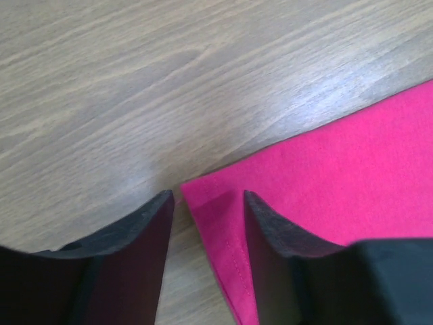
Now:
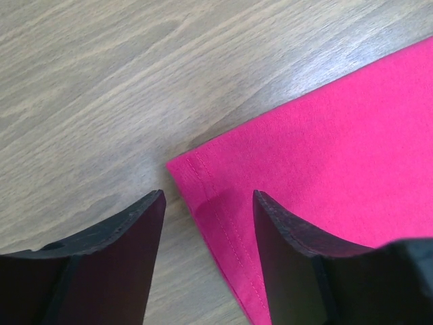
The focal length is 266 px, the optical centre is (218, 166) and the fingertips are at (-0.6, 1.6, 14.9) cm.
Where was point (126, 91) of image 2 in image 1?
[141, 116]
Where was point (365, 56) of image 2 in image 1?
[377, 95]
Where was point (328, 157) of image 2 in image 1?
[339, 189]
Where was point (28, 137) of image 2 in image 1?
[35, 158]
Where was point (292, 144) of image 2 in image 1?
[306, 174]
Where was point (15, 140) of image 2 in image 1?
[21, 160]
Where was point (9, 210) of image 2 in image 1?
[7, 233]
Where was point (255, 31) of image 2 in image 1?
[274, 65]
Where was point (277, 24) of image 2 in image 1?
[295, 60]
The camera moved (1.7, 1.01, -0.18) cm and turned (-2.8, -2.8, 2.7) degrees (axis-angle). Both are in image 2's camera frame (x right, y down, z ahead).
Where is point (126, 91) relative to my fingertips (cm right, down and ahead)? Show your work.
In image 1: (141, 116)
Lens distortion: small
Without the rotation = (141, 116) rotated by (2.8, 2.8, -2.7) degrees = (152, 107)
Parallax in x = 152 − 126 = 26 px
Pixels from centre = 152 − 218 = -66 px
Depth = (focal length × move right − pixels from centre × move ahead) / parallax = (266 × 1.7 − (-66) × (-0.18)) / 26 = (452.2 − 11.88) / 26 = 440.32 / 26 = 16.9 cm
Right of the camera = (x − centre x) × depth / focal length = (126 − 218) × 16.9 / 266 = -5.8 cm
Down from the camera = (y − centre y) × depth / focal length = (91 − 166) × 16.9 / 266 = -4.8 cm
From the fingertips = (right, down, depth) − fingertips = (-5.8, -4.8, 16.9) − (-0.6, 1.6, 14.9) = (-5.2, -6.4, 2.0) cm
Would closing now pinch that exact spot? no
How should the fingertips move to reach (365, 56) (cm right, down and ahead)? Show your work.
In image 1: (377, 95)
Lens distortion: small
Without the rotation = (377, 95) rotated by (2.8, 2.8, -2.7) degrees = (394, 70)
Parallax in x = 394 − 365 = 29 px
Pixels from centre = 394 − 218 = 176 px
Depth = (focal length × move right − pixels from centre × move ahead) / parallax = (266 × 1.7 − 176 × (-0.18)) / 29 = (452.2 − (-31.68)) / 29 = 483.88 / 29 = 16.7 cm
Right of the camera = (x − centre x) × depth / focal length = (365 − 218) × 16.7 / 266 = 9.2 cm
Down from the camera = (y − centre y) × depth / focal length = (56 − 166) × 16.7 / 266 = -6.9 cm
From the fingertips = (right, down, depth) − fingertips = (9.2, -6.9, 16.7) − (-0.6, 1.6, 14.9) = (9.8, -8.5, 1.8) cm
Would closing now pinch that exact spot? no
